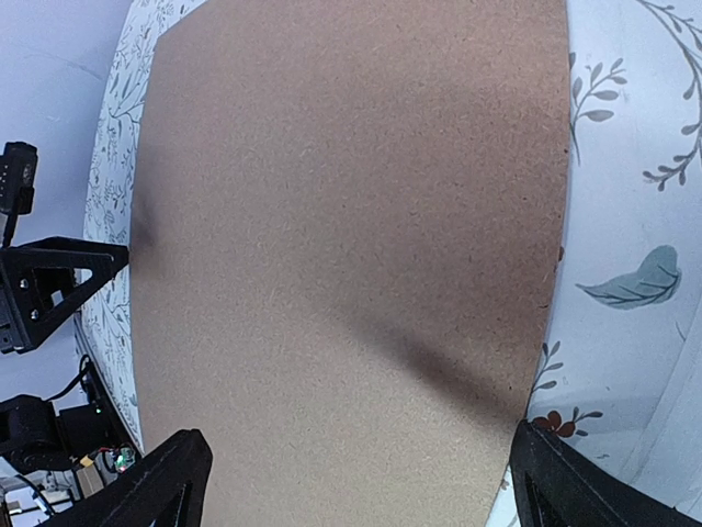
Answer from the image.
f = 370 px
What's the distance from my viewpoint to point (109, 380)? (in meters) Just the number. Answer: 0.366
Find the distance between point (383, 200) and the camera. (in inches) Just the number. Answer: 4.8
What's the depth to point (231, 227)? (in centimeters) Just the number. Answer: 17.5
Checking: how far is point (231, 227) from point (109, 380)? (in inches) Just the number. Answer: 13.4
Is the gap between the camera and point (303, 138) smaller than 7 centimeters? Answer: No.
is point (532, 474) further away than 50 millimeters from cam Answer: Yes.
